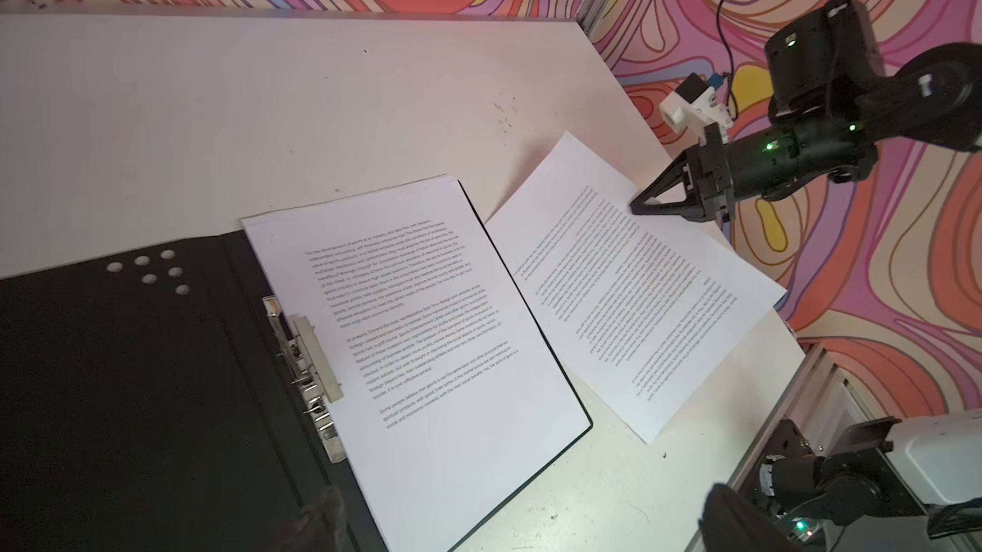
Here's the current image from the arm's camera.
> Suppose a calibration error shifted a marker from the metal clip @ column 307, row 367 to the folder @ column 140, row 406. In which direction is the shift, left or right?
Left.
> If the gripper was sweeping leftward in the camera view to line up with the folder @ column 140, row 406 and stopped now, which describes its error, stopped short or overshot?
Stopped short.
> If someone looks at this photo as it is, which side, right or left, should they search for the metal clip @ column 307, row 367?
Left.
